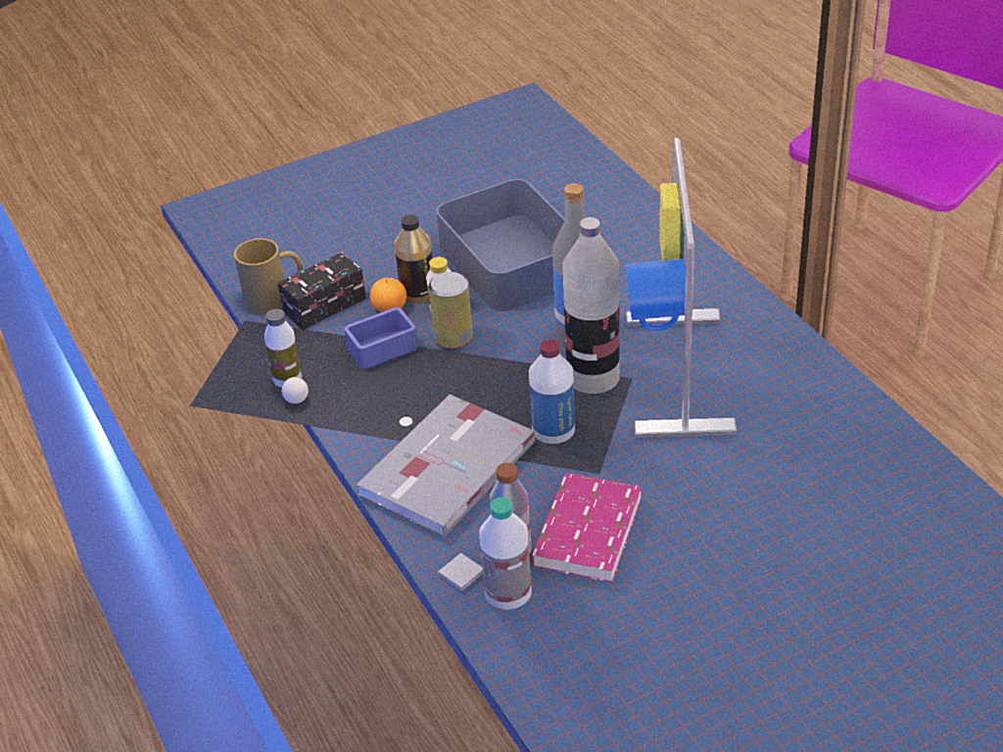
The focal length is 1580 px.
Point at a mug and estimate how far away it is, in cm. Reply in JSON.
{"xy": [262, 274], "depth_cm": 272.9}
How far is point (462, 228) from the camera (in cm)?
292.7
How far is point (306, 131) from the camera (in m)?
4.82
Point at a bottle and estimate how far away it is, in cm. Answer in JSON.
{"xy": [592, 310], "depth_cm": 246.8}
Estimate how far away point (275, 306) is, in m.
2.78
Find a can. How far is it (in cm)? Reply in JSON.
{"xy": [451, 310], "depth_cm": 262.6}
